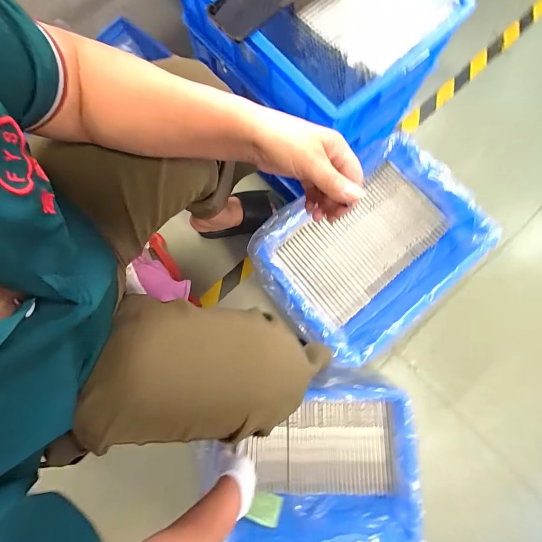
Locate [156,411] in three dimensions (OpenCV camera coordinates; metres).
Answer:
(-0.118, 0.145, 0.303)

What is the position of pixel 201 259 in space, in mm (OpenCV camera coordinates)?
(-201, -32, 850)

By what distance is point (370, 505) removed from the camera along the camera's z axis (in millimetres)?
653

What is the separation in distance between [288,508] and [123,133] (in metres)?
0.79

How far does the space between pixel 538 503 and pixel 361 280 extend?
0.66 m

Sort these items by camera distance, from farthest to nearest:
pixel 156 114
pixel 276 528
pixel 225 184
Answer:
pixel 276 528, pixel 225 184, pixel 156 114

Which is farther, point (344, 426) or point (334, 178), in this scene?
point (344, 426)

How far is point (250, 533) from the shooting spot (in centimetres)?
60.5

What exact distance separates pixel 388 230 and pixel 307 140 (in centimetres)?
45.2

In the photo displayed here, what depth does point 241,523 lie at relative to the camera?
0.62m

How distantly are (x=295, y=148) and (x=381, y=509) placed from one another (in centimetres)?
76.2

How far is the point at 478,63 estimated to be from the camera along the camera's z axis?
90.4cm

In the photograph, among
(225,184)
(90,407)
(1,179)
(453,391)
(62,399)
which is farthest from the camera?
(453,391)

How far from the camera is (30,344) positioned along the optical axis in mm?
195

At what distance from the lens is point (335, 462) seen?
67.3 centimetres

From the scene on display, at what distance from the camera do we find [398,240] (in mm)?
652

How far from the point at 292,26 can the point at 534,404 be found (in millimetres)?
1127

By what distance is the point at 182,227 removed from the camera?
2.630ft

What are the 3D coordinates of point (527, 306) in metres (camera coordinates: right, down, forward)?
(0.825, 0.114, 0.945)

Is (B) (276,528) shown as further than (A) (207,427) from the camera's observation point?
Yes

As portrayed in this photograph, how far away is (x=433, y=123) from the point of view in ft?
2.84

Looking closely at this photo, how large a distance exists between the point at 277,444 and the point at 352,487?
0.19m
